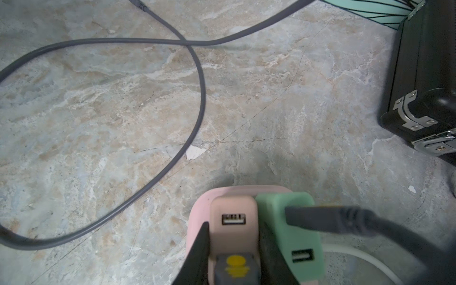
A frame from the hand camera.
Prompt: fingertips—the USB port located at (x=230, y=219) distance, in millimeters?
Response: 12

